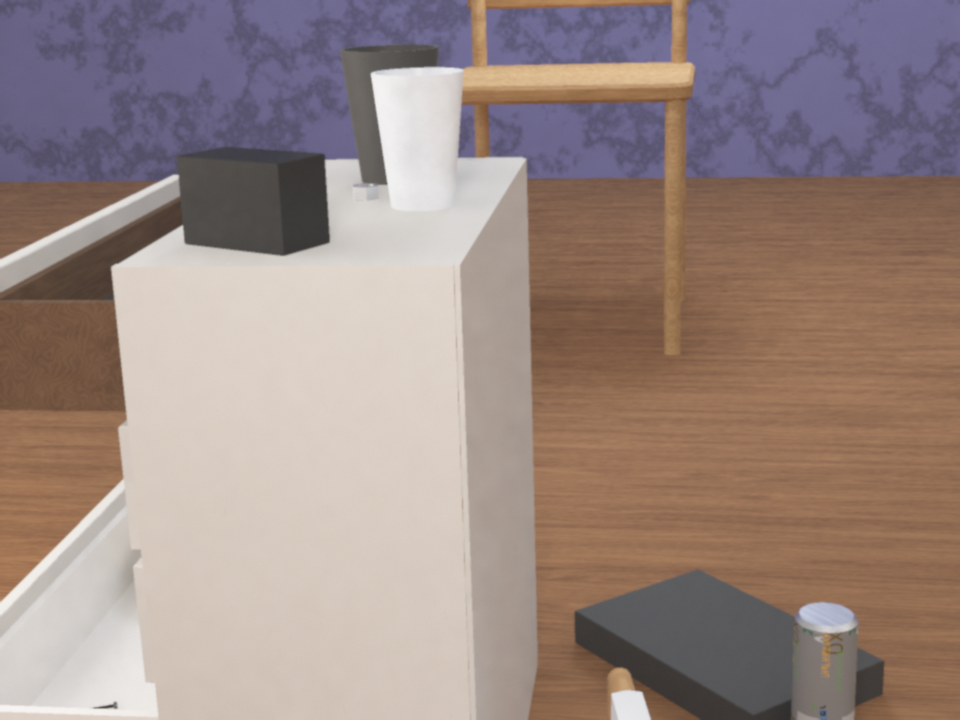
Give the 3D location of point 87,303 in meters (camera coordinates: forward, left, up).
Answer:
(0.931, 0.252, 0.036)

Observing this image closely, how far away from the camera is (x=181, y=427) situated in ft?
3.059

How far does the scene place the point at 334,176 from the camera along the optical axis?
48.69 inches

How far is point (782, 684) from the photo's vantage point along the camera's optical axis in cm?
131.5

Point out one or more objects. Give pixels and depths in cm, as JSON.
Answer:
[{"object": "nut", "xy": [365, 191], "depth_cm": 111.3}]

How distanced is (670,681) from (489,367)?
470 millimetres

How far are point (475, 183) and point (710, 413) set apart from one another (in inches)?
42.64

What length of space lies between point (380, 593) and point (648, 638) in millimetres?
528

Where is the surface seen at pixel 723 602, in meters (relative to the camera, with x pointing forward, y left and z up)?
(1.480, -0.249, -0.248)

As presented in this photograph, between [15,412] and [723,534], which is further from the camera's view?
[15,412]

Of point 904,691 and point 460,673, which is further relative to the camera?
point 904,691

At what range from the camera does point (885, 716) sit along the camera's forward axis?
4.352ft

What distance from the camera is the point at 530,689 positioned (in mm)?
1366

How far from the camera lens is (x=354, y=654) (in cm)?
96.3

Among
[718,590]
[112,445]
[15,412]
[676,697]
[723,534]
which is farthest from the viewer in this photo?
[15,412]

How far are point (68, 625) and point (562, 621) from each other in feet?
1.729

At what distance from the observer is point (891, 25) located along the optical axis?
160.70 inches

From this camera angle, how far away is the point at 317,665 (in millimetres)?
969
